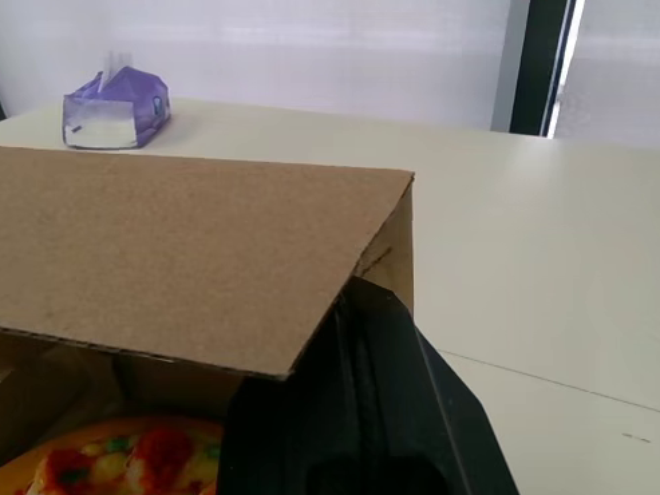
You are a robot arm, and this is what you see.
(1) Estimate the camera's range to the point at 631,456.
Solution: About 253 millimetres.
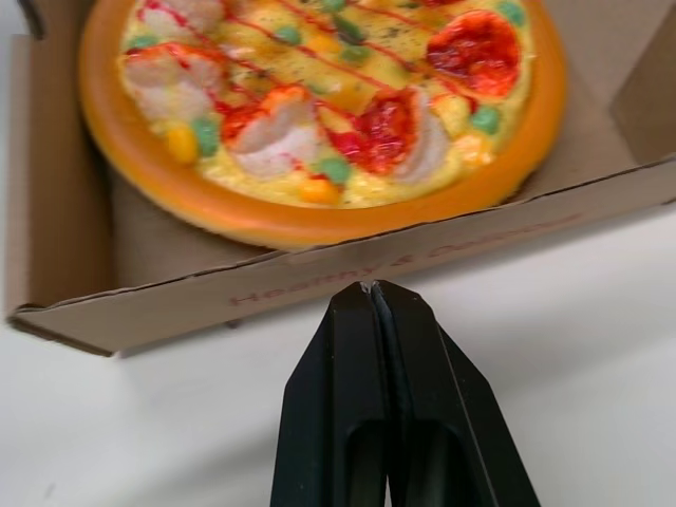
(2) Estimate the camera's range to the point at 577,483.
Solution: About 101 millimetres.
